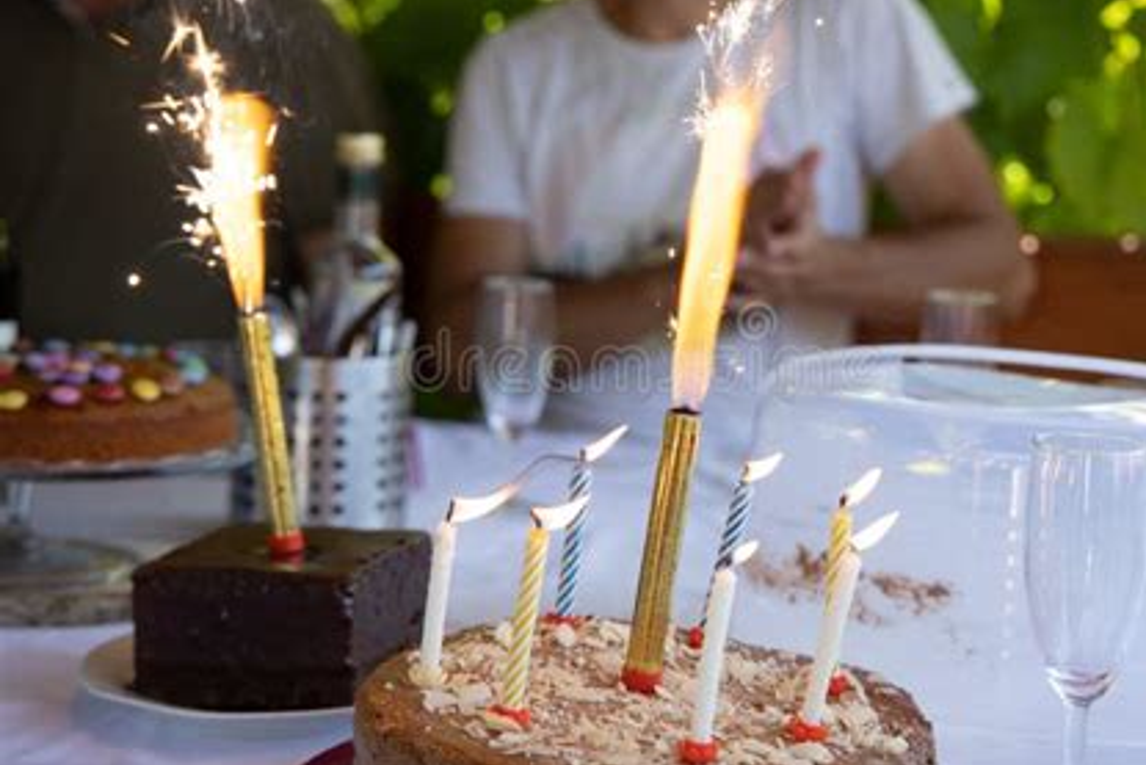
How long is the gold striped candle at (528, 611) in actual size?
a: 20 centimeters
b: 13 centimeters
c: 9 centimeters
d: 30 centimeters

c

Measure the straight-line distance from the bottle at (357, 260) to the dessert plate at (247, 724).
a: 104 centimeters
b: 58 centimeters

b

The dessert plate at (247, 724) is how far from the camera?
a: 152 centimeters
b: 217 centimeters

a

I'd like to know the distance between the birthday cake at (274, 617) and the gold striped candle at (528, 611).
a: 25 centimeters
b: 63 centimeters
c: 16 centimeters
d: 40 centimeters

a

